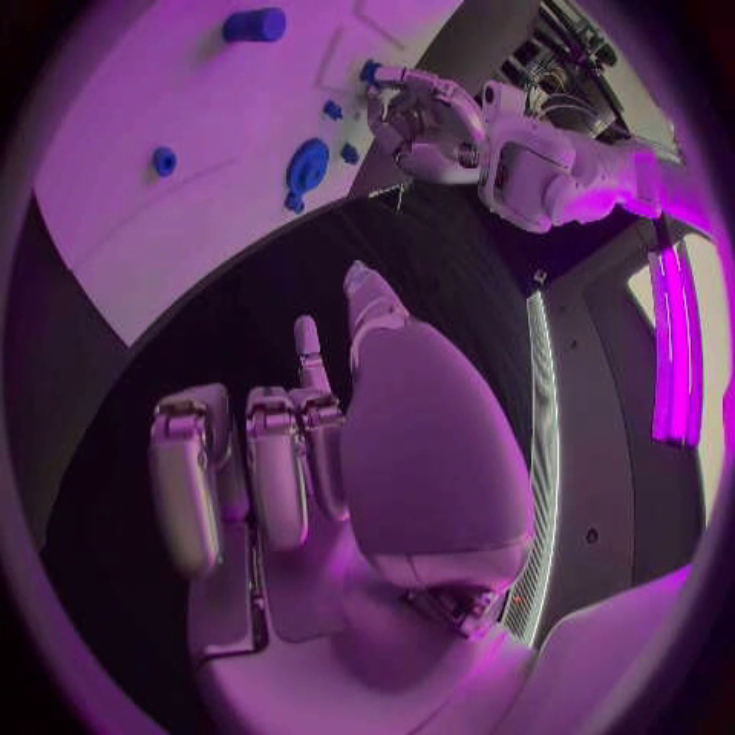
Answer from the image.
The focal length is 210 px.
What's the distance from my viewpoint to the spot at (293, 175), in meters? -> approx. 0.186 m
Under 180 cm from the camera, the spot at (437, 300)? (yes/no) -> yes
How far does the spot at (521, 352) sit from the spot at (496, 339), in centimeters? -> approx. 37.1 cm
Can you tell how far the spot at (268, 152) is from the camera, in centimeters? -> approx. 14.5 cm
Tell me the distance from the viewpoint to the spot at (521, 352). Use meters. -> approx. 1.326 m
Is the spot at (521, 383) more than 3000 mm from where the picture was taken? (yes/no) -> no
